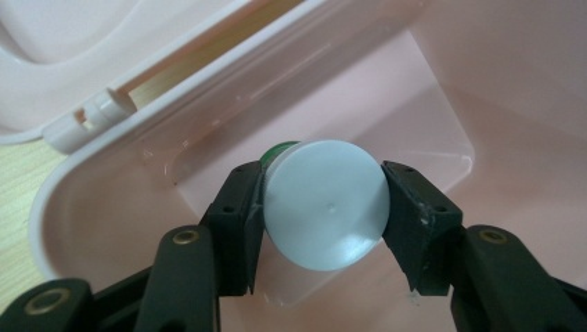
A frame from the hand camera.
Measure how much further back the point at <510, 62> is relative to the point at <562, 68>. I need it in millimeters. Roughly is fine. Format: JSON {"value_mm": 22}
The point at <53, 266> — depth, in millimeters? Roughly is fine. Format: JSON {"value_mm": 83}
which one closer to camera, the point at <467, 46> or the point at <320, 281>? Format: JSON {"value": "point at <467, 46>"}
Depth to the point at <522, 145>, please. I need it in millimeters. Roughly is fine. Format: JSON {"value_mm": 194}
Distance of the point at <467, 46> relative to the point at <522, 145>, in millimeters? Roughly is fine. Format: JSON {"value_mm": 74}
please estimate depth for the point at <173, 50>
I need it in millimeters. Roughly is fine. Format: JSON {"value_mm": 83}
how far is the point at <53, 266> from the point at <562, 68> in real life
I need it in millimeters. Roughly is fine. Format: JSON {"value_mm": 222}
